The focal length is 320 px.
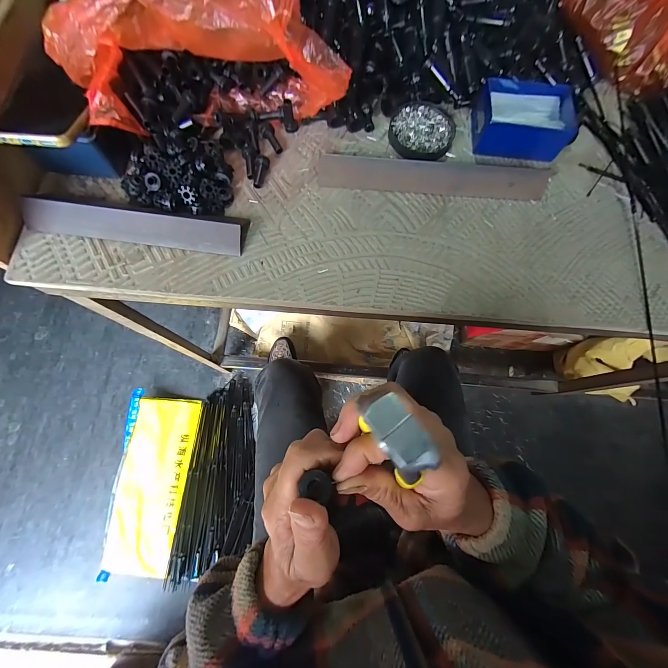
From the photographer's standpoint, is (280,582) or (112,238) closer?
(280,582)

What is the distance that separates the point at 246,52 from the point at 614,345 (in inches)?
45.41

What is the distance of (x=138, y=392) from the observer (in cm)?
103.8

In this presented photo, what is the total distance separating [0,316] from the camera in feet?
3.937

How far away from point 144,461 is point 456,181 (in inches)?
45.72

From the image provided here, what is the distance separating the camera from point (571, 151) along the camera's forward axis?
0.441 m

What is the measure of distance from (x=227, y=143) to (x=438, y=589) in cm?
51.4

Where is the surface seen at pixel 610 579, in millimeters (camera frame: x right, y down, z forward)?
(205, 182, 234)

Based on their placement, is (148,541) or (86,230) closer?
(86,230)

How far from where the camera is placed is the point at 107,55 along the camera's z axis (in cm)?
33.2

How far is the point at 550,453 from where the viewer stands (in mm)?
1039

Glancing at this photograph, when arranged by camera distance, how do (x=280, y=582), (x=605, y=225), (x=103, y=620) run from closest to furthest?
(x=280, y=582) < (x=605, y=225) < (x=103, y=620)

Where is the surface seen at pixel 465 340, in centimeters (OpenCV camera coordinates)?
(49.5, 2.5, 118.7)

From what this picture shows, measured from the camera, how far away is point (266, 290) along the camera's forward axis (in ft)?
1.156

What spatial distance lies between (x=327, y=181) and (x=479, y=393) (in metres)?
0.977

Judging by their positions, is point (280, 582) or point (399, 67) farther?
point (399, 67)

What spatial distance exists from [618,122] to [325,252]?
483 millimetres

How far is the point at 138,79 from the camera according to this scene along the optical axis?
0.364 metres

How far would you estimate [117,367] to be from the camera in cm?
113.8

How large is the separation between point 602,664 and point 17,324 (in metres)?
1.683

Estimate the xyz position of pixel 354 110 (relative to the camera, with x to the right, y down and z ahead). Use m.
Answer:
(0.026, -0.288, 0.408)

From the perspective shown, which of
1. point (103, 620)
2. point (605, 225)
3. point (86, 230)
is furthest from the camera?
point (103, 620)

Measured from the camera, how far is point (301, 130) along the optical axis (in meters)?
0.422
